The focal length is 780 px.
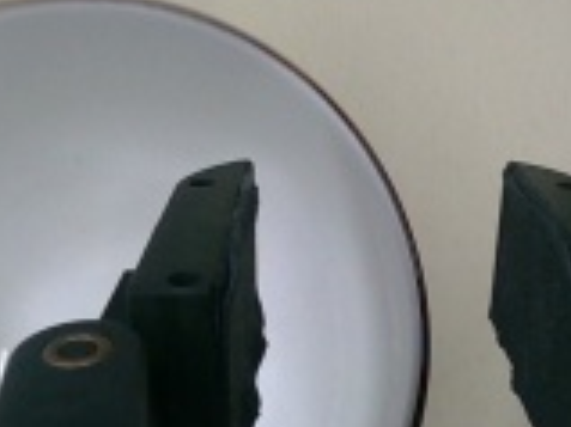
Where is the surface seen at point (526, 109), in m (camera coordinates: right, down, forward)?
(0.062, -0.026, 0.198)

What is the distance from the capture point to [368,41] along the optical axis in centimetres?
20.7

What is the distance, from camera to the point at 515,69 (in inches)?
7.92

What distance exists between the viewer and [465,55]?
0.203 m

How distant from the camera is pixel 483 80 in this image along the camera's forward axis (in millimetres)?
201

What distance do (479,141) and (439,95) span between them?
0.053 feet

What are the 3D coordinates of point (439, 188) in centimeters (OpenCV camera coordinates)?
(3.9, -0.6, 19.3)

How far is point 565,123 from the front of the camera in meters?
0.195

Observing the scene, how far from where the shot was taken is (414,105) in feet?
0.657

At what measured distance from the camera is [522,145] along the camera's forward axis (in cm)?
19.5

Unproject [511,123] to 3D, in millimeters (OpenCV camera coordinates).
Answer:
(58, -23, 197)

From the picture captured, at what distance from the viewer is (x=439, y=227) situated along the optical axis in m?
0.190

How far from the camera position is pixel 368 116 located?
200mm
